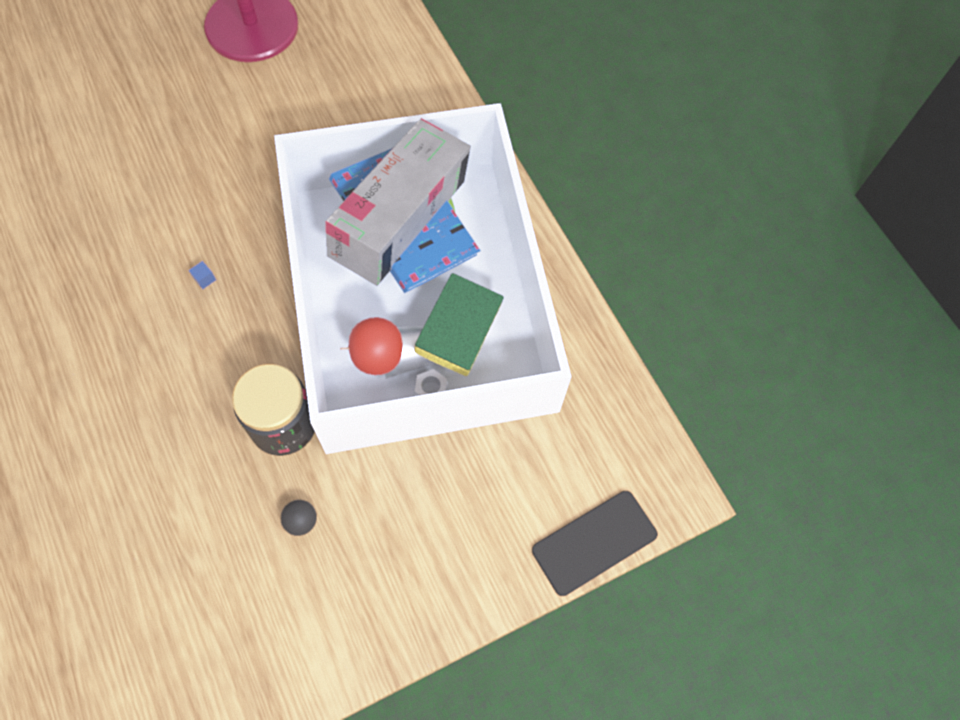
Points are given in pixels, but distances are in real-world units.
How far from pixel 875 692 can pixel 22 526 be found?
65.89 inches

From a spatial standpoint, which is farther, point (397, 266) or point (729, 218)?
point (729, 218)

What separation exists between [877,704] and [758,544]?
1.298 feet

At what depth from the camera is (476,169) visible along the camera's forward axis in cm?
123.4

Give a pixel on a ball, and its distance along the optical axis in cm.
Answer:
(298,517), 98.8 cm

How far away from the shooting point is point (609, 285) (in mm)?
2176

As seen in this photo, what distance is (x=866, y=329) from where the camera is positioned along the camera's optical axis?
2.145 meters

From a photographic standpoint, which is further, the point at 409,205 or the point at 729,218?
the point at 729,218

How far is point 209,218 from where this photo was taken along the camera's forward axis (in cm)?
119.3

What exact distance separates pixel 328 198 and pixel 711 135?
1500 millimetres

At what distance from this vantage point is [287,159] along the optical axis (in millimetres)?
1133

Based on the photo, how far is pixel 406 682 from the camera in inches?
37.81

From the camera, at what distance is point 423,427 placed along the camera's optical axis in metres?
1.044

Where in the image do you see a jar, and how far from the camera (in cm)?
(273, 409), 97.2 cm

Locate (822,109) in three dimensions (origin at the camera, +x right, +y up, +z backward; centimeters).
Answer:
(97.3, 71.2, -241.7)

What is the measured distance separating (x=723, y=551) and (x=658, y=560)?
15.0 centimetres

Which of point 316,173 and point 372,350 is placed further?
point 316,173

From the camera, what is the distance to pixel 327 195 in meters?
1.210

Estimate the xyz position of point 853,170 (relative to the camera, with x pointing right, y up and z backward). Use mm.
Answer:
(1026, 520, -2336)
